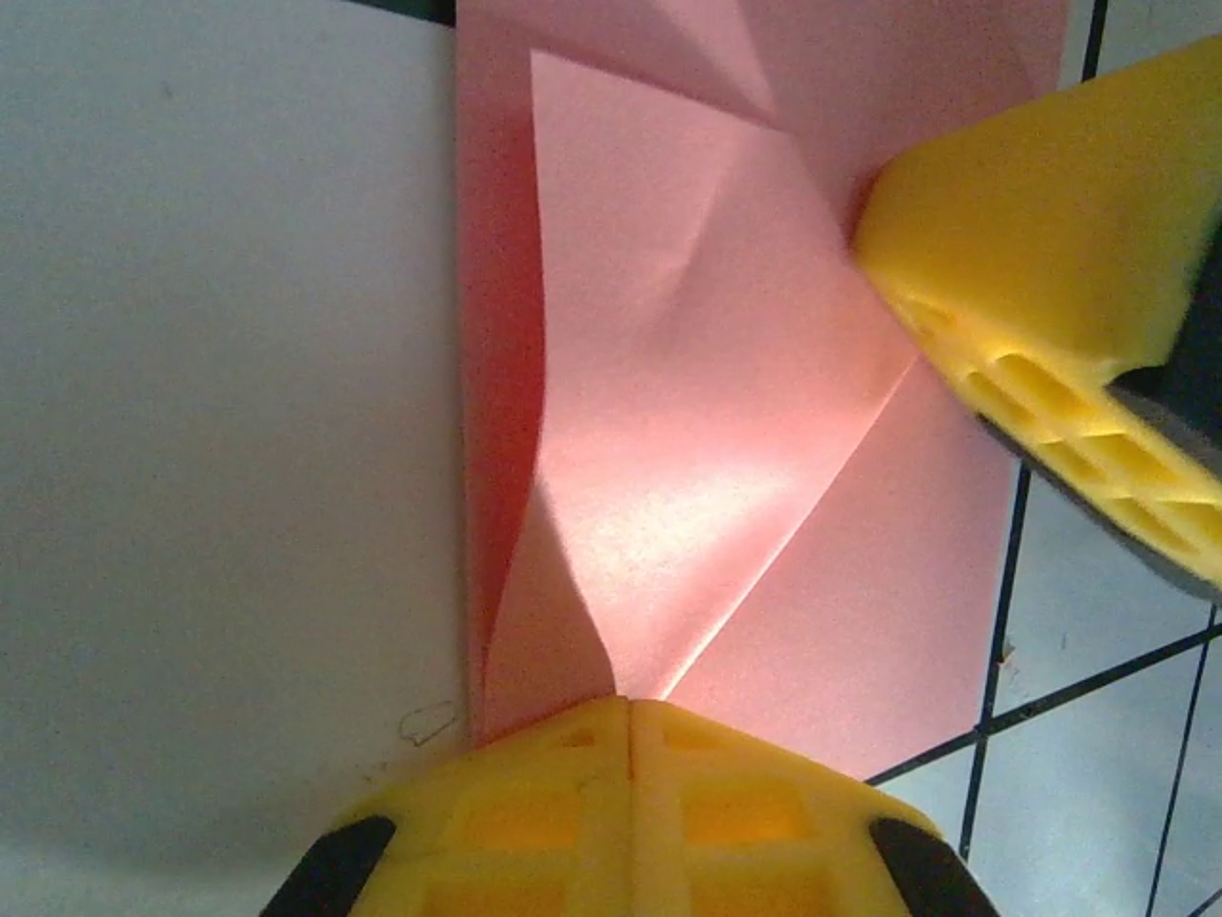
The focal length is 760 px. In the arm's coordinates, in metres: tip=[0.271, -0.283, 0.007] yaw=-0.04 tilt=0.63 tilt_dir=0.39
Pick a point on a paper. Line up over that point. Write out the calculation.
Paper: at (732, 495)
Where the gripper would land: (617, 736)
Offset right in the image ≈ 0.017 m
Offset up in the image ≈ 0.030 m
Image right, in the arm's axes = (cos(yaw), sin(yaw)) = (cos(-0.04), sin(-0.04)) = (0.999, -0.040)
Image up, in the arm's axes = (-sin(yaw), cos(yaw)) = (0.040, 0.999)
Move = offset right × image right + offset up × image up = 0.017 × (0.999, -0.040) + 0.030 × (0.040, 0.999) = (0.018, 0.029) m
Target = tip + move = (0.271, -0.283) + (0.018, 0.029) = (0.289, -0.254) m
Distance to move = √(0.018² + 0.029²) = 0.034 m
Lined up to begin with (within 0.02 m)? 0.034 ≥ 0.02, so no
